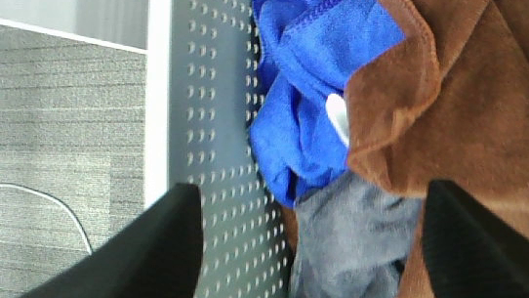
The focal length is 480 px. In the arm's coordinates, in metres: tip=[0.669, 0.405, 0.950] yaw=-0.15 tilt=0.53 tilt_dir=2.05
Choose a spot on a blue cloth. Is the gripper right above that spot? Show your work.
Blue cloth: at (317, 38)
Going straight down, the gripper lands at: (378, 173)
Gap right in the picture ≈ -0.036 m
Gap up in the picture ≈ 0.066 m
Picture right, in the arm's axes = (cos(yaw), sin(yaw)) = (cos(-0.15), sin(-0.15)) = (0.989, -0.149)
Picture up, in the arm's axes = (-sin(yaw), cos(yaw)) = (0.149, 0.989)
Move = gap right · picture right + gap up · picture up = -0.036 · (0.989, -0.149) + 0.066 · (0.149, 0.989) = (-0.026, 0.071) m
Target = tip + move = (0.669, 0.405) + (-0.026, 0.071) = (0.643, 0.476) m
Length of the move = √((-0.026)² + 0.071²) = 0.076 m
Lined up (within 0.02 m)? 0.076 ≥ 0.02, so no
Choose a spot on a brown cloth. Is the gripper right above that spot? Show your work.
Brown cloth: at (498, 99)
Going straight down, the gripper lands at: (378, 173)
Gap right in the picture ≈ 0.050 m
Gap up in the picture ≈ 0.034 m
Picture right, in the arm's axes = (cos(yaw), sin(yaw)) = (cos(-0.15), sin(-0.15)) = (0.989, -0.149)
Picture up, in the arm's axes = (-sin(yaw), cos(yaw)) = (0.149, 0.989)
Move = gap right · picture right + gap up · picture up = 0.050 · (0.989, -0.149) + 0.034 · (0.149, 0.989) = (0.055, 0.026) m
Target = tip + move = (0.669, 0.405) + (0.055, 0.026) = (0.724, 0.431) m
Length of the move = √(0.055² + 0.026²) = 0.061 m
Lined up (within 0.02 m)? 0.061 ≥ 0.02, so no
